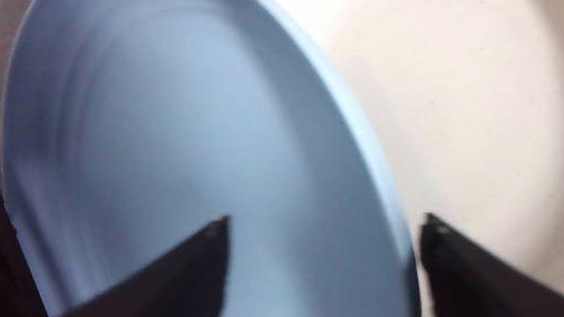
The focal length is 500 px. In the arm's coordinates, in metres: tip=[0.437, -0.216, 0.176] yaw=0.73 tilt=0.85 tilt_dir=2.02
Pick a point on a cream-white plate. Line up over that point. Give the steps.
Cream-white plate: at (499, 45)
Going straight down, the gripper lands at: (298, 254)
Offset right in the image ≈ 0.086 m
Offset up in the image ≈ 0.093 m
Image right, in the arm's axes = (cos(yaw), sin(yaw)) = (cos(0.73), sin(0.73)) = (0.745, 0.667)
Image up, in the arm's axes = (-sin(yaw), cos(yaw)) = (-0.667, 0.745)
Move = offset right × image right + offset up × image up = 0.086 × (0.745, 0.667) + 0.093 × (-0.667, 0.745) = (0.002, 0.127) m
Target = tip + move = (0.437, -0.216) + (0.002, 0.127) = (0.439, -0.089) m
Length of the move = √(0.002² + 0.127²) = 0.127 m
Lined up to begin with (within 0.02 m)? 0.127 ≥ 0.02, so no
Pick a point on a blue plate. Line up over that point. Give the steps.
Blue plate: at (169, 105)
Going straight down, the gripper lands at: (298, 254)
Offset right in the image ≈ -0.044 m
Offset up in the image ≈ 0.049 m
Image right, in the arm's axes = (cos(yaw), sin(yaw)) = (cos(0.73), sin(0.73)) = (0.745, 0.667)
Image up, in the arm's axes = (-sin(yaw), cos(yaw)) = (-0.667, 0.745)
Move = offset right × image right + offset up × image up = -0.044 × (0.745, 0.667) + 0.049 × (-0.667, 0.745) = (-0.065, 0.007) m
Target = tip + move = (0.437, -0.216) + (-0.065, 0.007) = (0.372, -0.209) m
Length of the move = √((-0.065)² + 0.007²) = 0.065 m
Lined up to begin with (within 0.02 m)? 0.065 ≥ 0.02, so no
